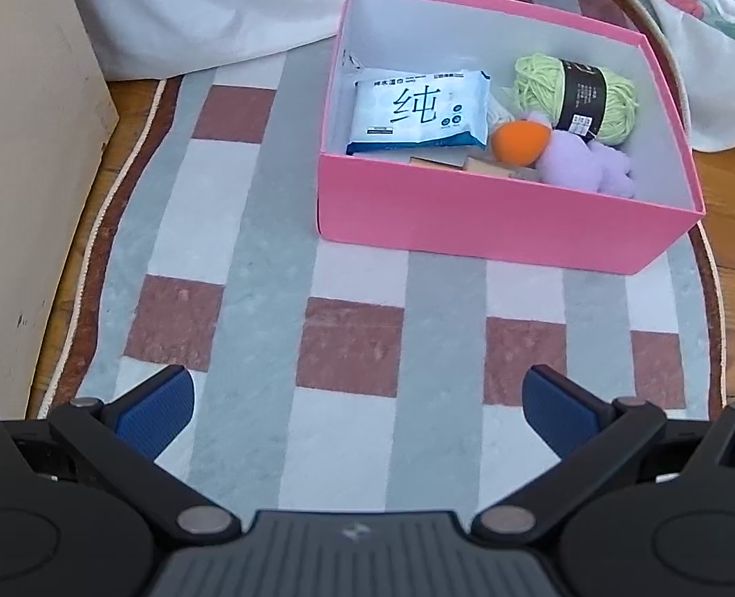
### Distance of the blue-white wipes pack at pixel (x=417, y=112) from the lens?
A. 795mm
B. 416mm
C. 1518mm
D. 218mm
B. 416mm

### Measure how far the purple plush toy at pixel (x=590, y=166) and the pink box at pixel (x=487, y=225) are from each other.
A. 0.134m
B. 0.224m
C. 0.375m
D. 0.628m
A. 0.134m

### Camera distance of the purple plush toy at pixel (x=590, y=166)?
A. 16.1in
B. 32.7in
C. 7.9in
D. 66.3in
A. 16.1in

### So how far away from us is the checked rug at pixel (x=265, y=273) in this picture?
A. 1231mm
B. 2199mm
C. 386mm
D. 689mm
C. 386mm

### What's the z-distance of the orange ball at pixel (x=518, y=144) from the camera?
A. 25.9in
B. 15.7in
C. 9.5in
B. 15.7in

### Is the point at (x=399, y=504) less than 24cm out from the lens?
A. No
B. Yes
A. No

